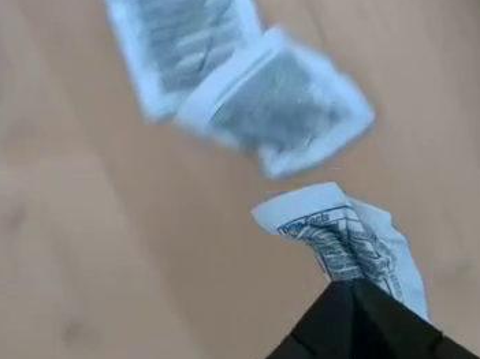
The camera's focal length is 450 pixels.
Question: Does the white sachet at pixel (x=276, y=104) measure less than 25 mm from side to side?
Answer: no

